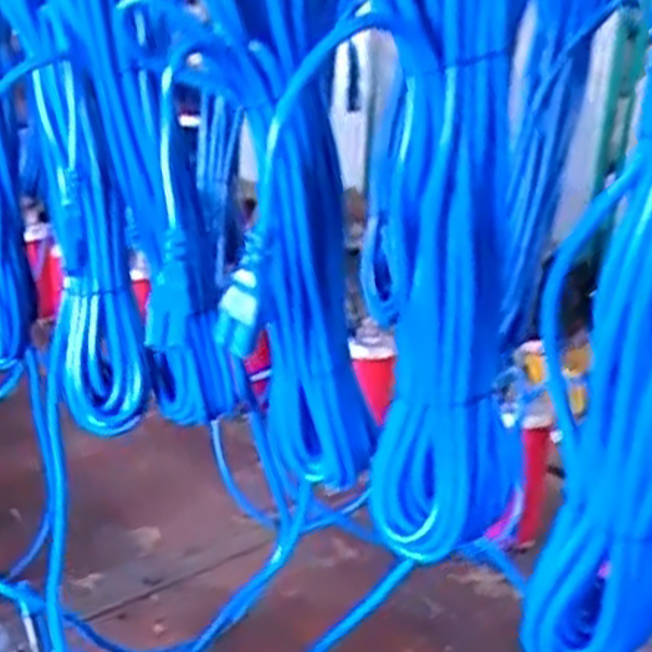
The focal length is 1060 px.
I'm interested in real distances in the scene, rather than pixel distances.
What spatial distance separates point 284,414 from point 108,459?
2.036 feet

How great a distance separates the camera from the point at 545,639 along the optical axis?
53.6 centimetres

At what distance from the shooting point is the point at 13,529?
1242 mm

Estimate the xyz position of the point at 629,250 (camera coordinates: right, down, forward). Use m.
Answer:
(0.121, -0.028, 0.467)

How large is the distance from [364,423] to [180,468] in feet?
2.06

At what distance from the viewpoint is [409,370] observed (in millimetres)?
587

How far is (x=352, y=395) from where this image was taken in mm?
697

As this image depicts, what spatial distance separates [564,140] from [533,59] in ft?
0.23

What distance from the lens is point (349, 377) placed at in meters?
0.69

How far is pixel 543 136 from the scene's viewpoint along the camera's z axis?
847mm

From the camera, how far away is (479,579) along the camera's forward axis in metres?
1.14

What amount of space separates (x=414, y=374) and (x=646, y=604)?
0.538 feet

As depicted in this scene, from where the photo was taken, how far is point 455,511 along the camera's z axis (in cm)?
59.5

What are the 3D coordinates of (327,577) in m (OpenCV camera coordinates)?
(0.002, 0.269, 1.123)

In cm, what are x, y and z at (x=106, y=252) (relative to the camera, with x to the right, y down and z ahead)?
(-15.2, -5.0, 73.6)

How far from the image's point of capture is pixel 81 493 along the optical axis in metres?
1.25

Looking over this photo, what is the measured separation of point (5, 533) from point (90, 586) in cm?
19.4
